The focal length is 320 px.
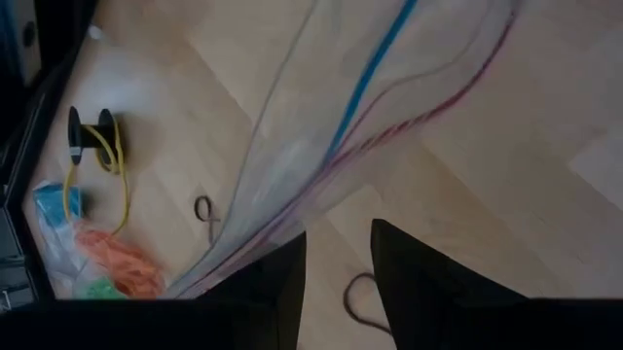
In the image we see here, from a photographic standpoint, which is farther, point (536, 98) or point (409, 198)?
point (409, 198)

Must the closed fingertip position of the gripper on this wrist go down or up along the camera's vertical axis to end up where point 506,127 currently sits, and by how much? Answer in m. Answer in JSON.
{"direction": "up", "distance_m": 0.047}

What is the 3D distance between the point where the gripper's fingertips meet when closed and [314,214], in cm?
13.4

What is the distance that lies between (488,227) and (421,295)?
137 millimetres

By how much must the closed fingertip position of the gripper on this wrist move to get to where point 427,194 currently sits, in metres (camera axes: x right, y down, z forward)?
(0.062, -0.008, 0.089)

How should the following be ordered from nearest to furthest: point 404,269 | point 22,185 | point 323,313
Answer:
point 404,269 < point 323,313 < point 22,185

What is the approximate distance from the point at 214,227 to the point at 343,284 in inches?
5.42

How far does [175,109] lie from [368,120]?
21.2 cm

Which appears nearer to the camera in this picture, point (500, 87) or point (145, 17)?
point (500, 87)

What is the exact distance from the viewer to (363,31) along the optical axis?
21.7 cm

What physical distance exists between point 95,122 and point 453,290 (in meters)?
0.480

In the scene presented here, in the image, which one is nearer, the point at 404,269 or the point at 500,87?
the point at 404,269

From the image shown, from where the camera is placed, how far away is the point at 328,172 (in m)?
0.235

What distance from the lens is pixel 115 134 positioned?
0.364m

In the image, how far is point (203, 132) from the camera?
30.4 cm

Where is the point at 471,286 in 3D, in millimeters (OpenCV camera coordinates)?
(31, 22, 62)

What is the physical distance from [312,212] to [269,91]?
106mm

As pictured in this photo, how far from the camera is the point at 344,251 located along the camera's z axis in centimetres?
23.1

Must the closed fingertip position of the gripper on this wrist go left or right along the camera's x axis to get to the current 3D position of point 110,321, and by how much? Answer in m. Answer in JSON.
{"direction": "left", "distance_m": 0.033}

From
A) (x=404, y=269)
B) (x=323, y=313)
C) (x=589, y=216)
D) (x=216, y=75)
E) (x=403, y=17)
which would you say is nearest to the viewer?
(x=404, y=269)

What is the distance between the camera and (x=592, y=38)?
0.156 m

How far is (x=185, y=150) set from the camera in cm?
31.8

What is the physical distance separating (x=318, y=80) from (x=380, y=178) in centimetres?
8.7

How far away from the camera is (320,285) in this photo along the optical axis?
241 millimetres

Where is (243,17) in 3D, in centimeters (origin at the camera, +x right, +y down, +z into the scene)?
(-6.1, -13.9, 27.3)

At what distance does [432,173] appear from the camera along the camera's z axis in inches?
7.75

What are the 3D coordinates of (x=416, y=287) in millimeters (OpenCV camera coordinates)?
(23, 25, 71)
